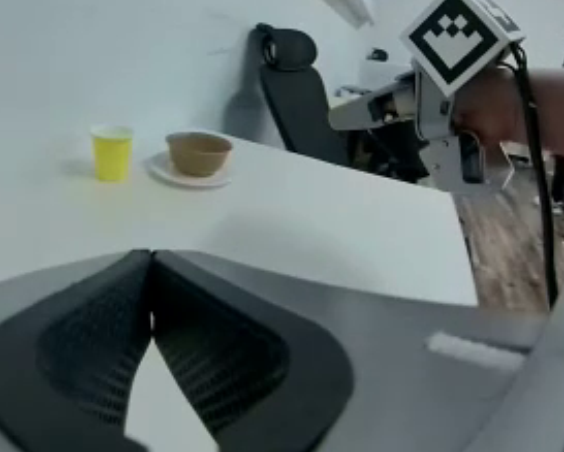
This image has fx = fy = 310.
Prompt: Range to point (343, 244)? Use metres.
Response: It's about 0.432m away.

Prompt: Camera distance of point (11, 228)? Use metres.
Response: Depth: 0.276m.

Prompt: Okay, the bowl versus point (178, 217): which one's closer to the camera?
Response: It looks like point (178, 217) is nearer.

